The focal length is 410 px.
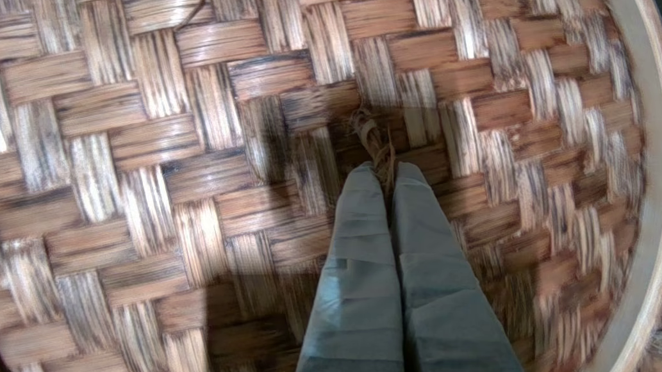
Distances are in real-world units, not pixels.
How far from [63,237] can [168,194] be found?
1.50 inches

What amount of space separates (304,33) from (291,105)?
28 mm

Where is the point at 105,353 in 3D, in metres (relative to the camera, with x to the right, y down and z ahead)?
(-0.080, 0.060, 0.151)

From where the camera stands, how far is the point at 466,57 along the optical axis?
17.0 centimetres

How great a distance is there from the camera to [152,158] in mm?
152

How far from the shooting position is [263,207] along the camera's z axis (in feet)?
0.52

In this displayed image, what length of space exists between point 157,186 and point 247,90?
4.8cm

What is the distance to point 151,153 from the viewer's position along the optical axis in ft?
0.50

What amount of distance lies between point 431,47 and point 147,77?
0.358ft

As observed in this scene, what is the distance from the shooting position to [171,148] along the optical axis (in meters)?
0.15

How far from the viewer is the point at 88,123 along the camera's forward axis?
0.15 m

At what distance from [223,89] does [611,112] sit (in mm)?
164

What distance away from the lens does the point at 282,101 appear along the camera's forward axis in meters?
0.16

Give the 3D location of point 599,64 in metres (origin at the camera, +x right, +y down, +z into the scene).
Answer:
(0.118, -0.054, 0.177)

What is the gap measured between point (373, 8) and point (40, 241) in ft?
0.48

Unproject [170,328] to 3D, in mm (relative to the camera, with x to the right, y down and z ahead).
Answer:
(-59, 52, 155)

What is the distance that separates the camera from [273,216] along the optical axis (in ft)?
0.52

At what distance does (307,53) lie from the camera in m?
0.16
